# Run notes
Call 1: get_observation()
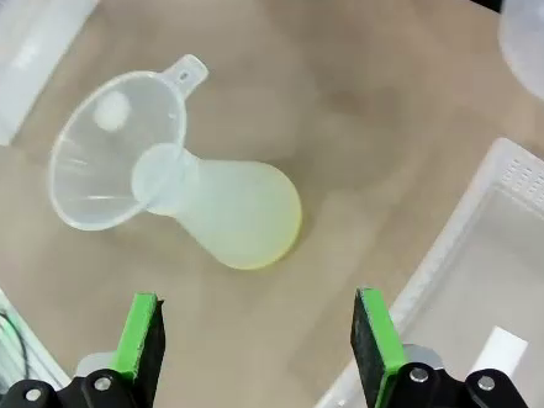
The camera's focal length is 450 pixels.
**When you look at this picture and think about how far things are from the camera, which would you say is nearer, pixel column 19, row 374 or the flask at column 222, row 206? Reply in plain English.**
The closer one is the flask at column 222, row 206.

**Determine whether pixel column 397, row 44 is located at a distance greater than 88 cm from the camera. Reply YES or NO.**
NO.

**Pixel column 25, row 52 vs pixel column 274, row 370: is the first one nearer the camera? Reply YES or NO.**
NO.

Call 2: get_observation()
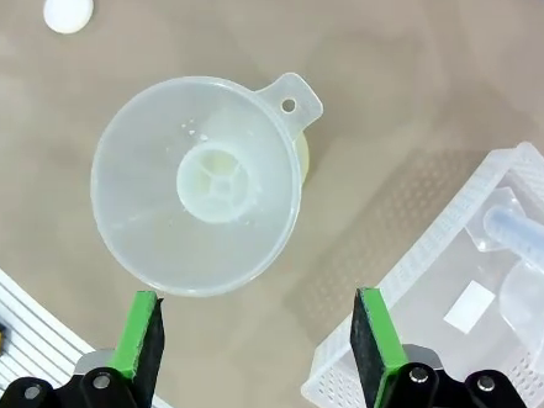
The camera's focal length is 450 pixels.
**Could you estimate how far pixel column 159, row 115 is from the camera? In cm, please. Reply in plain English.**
Estimated at 21 cm.

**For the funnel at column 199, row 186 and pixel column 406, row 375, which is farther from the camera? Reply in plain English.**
The funnel at column 199, row 186 is the more distant one.

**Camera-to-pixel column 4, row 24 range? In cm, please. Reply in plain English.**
Looks like 40 cm.

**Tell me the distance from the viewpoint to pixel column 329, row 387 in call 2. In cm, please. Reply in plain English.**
Looks like 41 cm.

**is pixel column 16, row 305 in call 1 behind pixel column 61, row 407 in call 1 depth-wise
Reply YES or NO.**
YES.

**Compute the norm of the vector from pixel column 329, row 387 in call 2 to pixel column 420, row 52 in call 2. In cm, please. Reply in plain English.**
Just about 33 cm.

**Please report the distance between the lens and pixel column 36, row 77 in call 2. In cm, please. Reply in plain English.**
Roughly 41 cm from the viewpoint.

